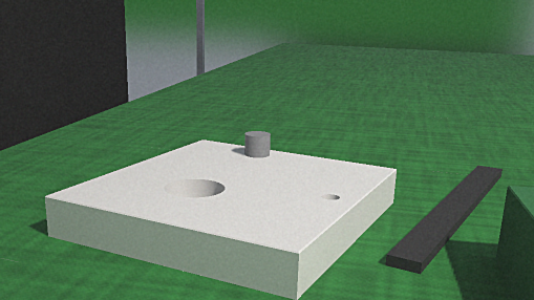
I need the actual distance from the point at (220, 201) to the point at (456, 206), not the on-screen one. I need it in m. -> 0.12
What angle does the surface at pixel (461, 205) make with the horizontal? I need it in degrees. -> 0
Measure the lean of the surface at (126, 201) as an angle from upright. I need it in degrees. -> 90
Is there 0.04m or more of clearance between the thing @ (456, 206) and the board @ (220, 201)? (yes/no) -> No.
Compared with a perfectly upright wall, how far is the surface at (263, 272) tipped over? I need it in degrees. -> 0
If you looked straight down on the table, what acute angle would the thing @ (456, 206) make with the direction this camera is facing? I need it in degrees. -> 30
